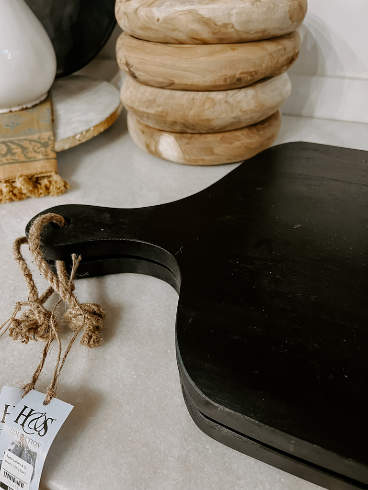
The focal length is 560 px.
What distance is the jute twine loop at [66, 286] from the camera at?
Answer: 49 centimetres.
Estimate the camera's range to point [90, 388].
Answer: 45 centimetres.
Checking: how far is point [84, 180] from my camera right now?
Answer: 67 centimetres.
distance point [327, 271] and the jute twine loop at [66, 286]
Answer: 23 centimetres.
